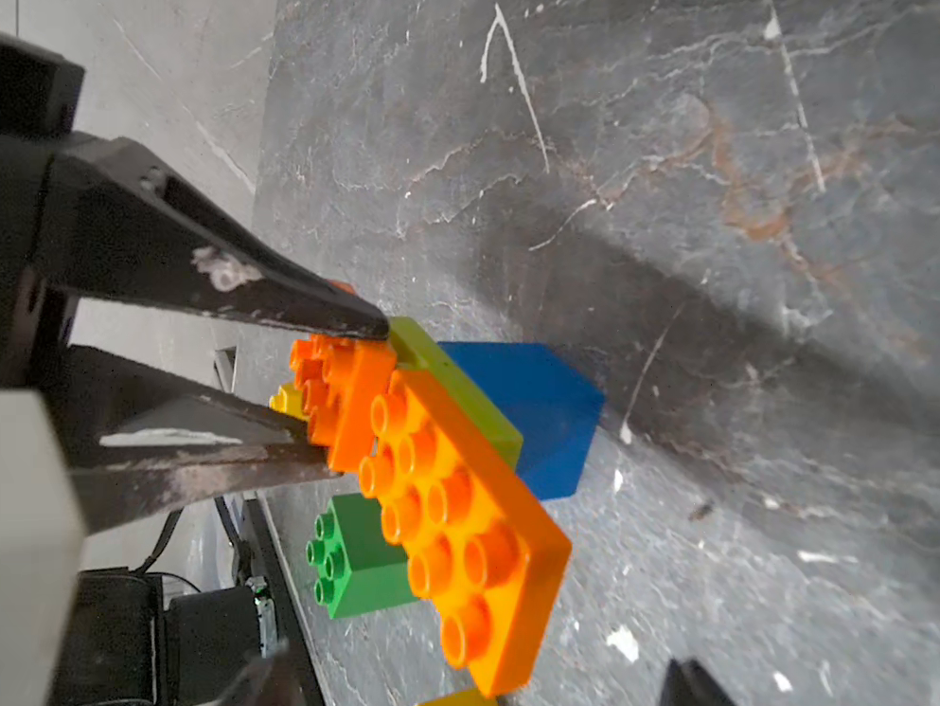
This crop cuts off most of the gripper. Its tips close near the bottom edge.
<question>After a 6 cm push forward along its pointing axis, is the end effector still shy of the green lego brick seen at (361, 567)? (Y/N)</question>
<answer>Y.</answer>
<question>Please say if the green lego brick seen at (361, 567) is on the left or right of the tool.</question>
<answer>left</answer>
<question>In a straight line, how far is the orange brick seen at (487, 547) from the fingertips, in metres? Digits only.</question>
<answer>0.025</answer>
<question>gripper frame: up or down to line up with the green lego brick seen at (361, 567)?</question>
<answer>down</answer>
